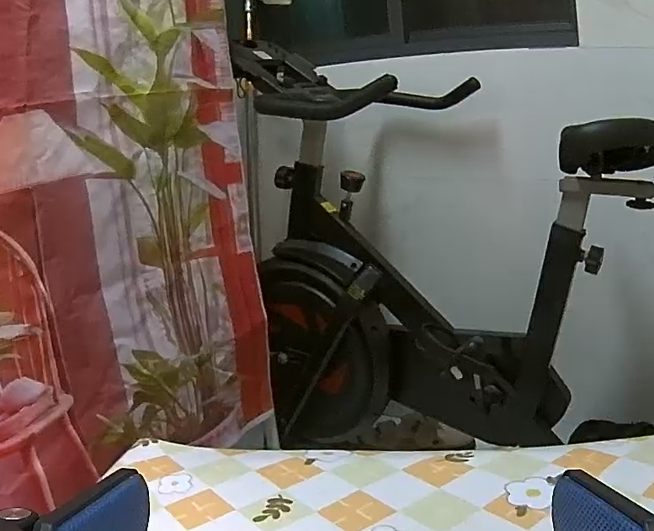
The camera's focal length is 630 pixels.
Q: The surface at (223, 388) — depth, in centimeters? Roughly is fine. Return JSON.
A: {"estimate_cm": 127}
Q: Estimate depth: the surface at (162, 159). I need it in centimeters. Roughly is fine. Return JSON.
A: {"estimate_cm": 113}
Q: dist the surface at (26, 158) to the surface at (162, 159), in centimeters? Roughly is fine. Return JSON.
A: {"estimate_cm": 29}
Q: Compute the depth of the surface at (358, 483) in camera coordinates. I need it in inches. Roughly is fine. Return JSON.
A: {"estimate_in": 24}
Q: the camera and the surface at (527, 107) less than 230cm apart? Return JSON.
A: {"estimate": true}
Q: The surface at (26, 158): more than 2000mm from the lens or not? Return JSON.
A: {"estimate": false}
